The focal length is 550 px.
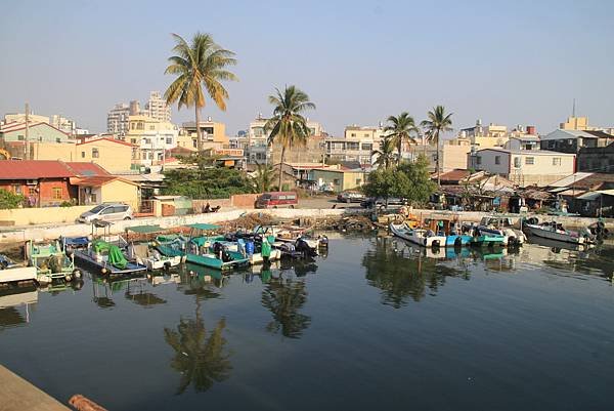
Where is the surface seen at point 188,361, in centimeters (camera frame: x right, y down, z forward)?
(-390, 513, 1827)

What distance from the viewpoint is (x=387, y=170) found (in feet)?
170

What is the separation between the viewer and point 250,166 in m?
76.6

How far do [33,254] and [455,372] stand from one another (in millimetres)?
21371

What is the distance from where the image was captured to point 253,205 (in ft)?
167

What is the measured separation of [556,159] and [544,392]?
57.5 metres

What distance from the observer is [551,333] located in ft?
71.2

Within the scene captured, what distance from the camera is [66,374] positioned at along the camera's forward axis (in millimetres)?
16844

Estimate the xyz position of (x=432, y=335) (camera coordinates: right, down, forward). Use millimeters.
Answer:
(4768, 4943, 21078)

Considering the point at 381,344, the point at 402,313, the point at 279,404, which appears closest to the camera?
the point at 279,404

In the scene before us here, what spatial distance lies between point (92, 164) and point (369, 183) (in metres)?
25.5

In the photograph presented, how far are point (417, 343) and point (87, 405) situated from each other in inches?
490

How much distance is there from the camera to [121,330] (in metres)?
21.0

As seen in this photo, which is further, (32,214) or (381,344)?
(32,214)

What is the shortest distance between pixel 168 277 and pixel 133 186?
53.3 ft

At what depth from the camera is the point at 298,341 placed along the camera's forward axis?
20.2 m

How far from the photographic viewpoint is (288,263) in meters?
34.1

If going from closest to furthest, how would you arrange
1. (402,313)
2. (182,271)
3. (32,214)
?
(402,313) < (182,271) < (32,214)

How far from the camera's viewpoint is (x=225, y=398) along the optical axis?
15625 millimetres

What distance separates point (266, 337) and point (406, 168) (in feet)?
111

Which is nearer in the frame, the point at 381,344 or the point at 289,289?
the point at 381,344

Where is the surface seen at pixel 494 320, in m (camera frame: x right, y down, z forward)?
(7.86, 4.80, 23.20)

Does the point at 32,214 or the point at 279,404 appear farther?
the point at 32,214
